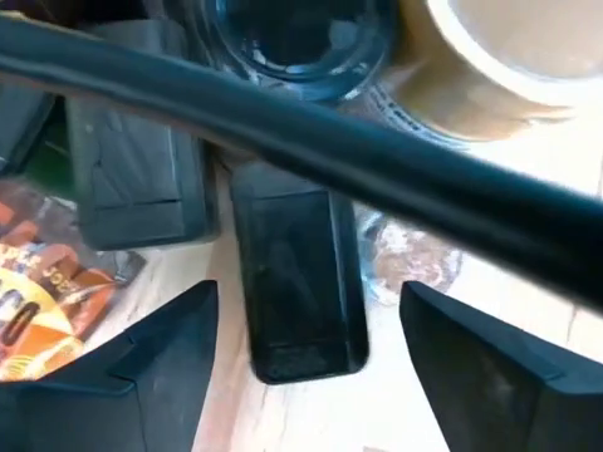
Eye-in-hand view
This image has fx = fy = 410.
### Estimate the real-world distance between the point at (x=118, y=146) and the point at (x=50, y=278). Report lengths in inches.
Around 3.9 inches

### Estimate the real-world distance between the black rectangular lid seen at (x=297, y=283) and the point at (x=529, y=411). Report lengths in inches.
Around 2.1 inches

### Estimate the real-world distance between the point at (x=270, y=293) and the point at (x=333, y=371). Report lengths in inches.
Around 1.0 inches

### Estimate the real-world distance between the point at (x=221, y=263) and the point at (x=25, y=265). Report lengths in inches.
Around 3.2 inches

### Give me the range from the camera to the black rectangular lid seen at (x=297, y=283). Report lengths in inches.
Around 4.0 inches

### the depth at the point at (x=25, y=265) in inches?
Around 6.4 inches

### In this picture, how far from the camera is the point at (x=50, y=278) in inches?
Around 6.4 inches

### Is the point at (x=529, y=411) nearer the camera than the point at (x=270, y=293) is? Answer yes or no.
Yes

